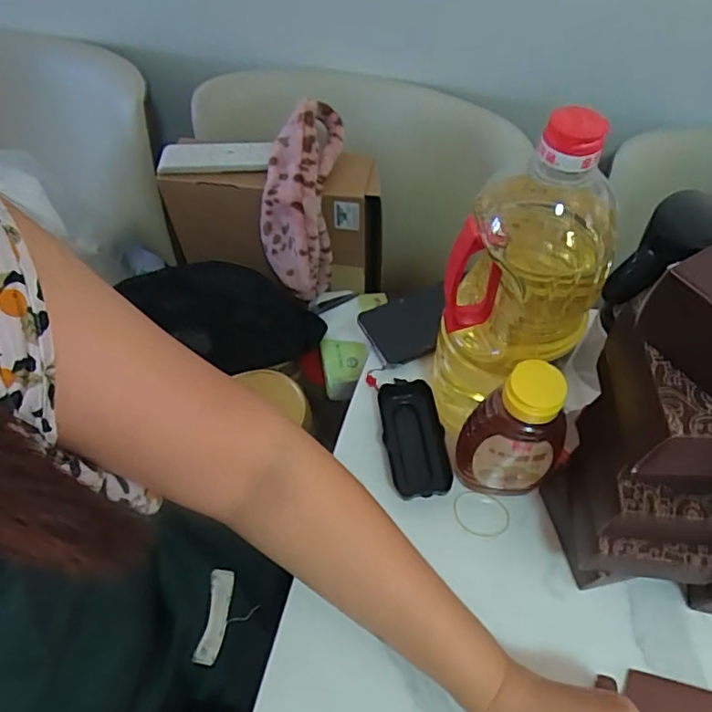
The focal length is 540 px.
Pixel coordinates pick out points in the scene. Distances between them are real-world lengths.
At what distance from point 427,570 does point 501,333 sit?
204mm

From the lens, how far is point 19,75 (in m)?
0.78

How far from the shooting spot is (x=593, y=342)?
0.46 metres

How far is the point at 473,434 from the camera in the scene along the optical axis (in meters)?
0.43

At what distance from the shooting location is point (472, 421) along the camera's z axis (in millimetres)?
433

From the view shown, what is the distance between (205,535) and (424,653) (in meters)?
0.20

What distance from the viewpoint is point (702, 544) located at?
1.180 ft

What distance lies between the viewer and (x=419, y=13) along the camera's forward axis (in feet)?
1.78

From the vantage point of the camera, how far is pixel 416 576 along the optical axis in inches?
14.74

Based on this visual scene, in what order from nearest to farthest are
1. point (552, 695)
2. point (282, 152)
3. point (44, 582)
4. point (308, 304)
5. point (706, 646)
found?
point (44, 582) < point (552, 695) < point (706, 646) < point (282, 152) < point (308, 304)

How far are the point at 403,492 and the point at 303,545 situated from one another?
12.6 centimetres

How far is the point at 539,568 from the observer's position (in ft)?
1.46

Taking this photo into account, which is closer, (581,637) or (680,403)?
(680,403)

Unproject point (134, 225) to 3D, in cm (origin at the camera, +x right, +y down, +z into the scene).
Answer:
(-35.6, -21.1, 87.3)

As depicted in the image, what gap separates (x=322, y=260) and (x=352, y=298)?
0.06m

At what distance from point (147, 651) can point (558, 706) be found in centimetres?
28.3

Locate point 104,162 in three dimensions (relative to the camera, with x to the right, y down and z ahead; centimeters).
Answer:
(-38.2, -29.5, 82.4)

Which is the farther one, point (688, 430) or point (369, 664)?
point (369, 664)

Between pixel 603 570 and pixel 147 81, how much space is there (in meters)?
0.83

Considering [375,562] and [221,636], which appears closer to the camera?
[375,562]

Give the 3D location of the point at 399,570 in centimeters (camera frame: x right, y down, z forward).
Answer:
(3.0, 14.7, 37.2)

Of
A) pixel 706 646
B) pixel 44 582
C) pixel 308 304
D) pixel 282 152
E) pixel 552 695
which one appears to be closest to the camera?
pixel 44 582

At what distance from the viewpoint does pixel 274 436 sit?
36.0cm
